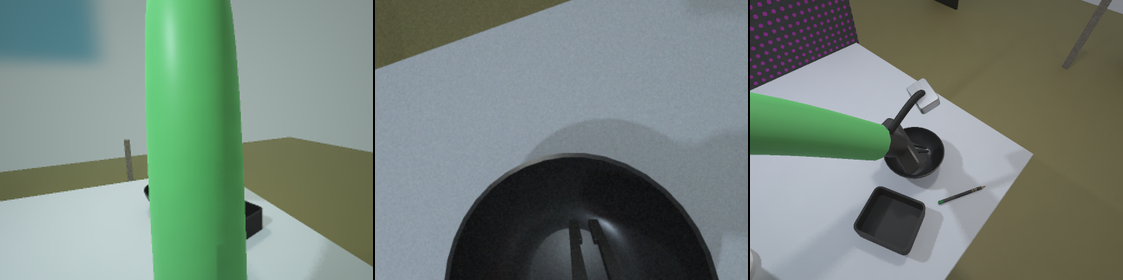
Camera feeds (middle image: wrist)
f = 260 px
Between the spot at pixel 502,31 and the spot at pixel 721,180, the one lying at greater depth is the spot at pixel 502,31.
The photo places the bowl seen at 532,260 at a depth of twenty centimetres.
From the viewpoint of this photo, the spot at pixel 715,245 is twenty centimetres away.
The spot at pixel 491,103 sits twenty-five centimetres from the camera.
